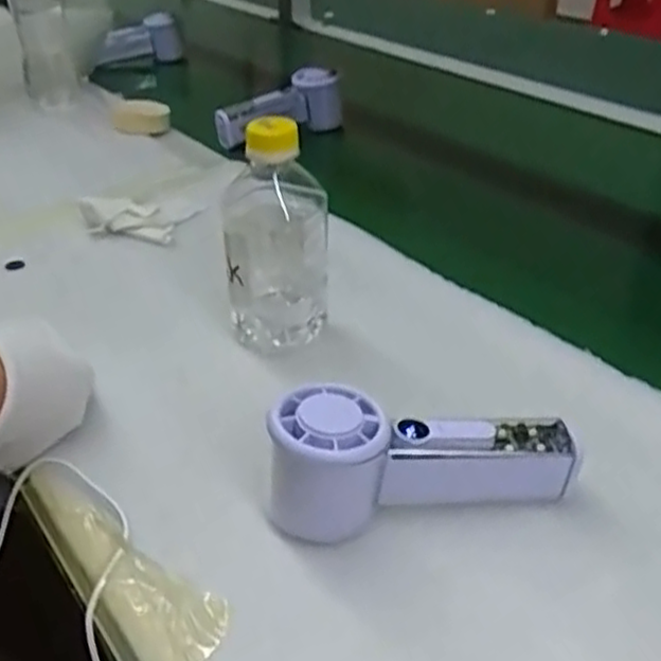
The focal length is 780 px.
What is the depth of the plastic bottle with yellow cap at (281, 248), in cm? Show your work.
Edges: (274, 115), (274, 351)
Physical size ~ 15.0 cm
Size in the image = 351 - 115 = 236 px
Distance from the camera = focal length * physical size / size in the image = 780 * 15.0 / 236 = 49.6 cm
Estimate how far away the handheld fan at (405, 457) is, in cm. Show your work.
Edges: (272, 467), (580, 455)
Physical size ~ 15.4 cm
Size in the image = sqrt((580 - 272)**2 + (467 - 455)**2) = 308 px
Distance from the camera = focal length * physical size / size in the image = 780 * 15.4 / 308 = 39.0 cm
